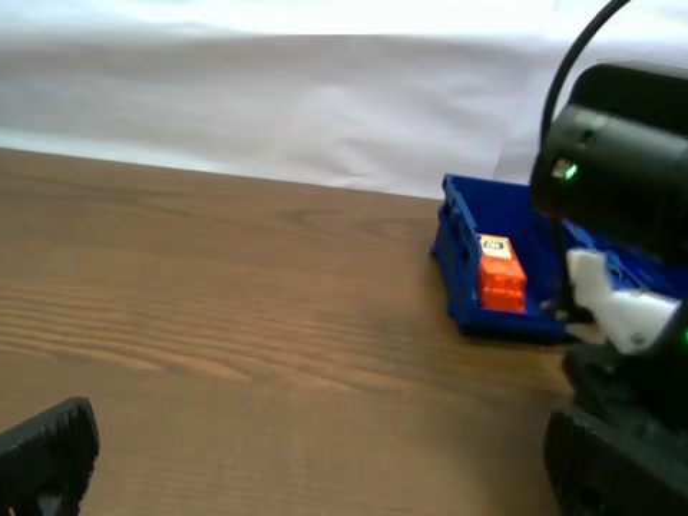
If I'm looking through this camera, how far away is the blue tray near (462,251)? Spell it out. four hundred fifteen millimetres
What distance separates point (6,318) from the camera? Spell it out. three hundred twenty-nine millimetres
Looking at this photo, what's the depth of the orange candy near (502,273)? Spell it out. four hundred five millimetres
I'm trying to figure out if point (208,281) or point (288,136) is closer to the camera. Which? point (208,281)
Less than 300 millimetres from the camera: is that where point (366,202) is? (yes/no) no
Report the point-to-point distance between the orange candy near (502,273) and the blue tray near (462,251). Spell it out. thirty-eight millimetres
